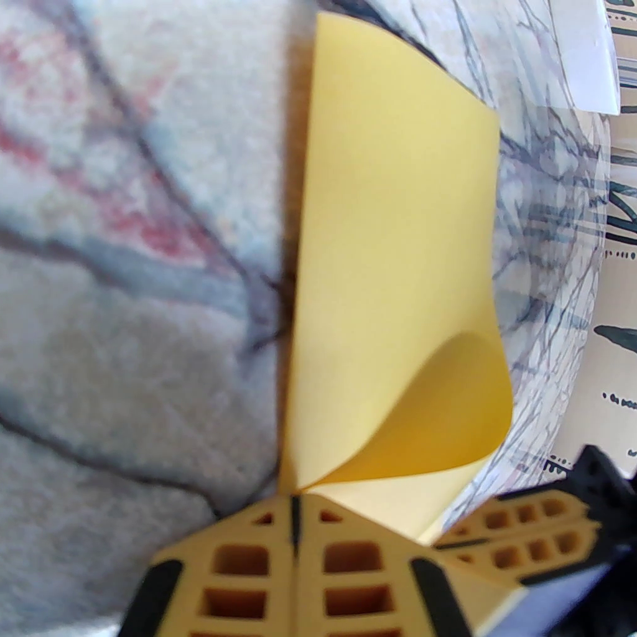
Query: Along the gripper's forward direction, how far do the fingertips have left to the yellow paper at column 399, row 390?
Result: Approximately 24 mm.
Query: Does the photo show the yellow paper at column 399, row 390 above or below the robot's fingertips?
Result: The yellow paper at column 399, row 390 appears above the robot's fingertips in the photo.
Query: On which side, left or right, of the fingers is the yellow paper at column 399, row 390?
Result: Right, that's it.
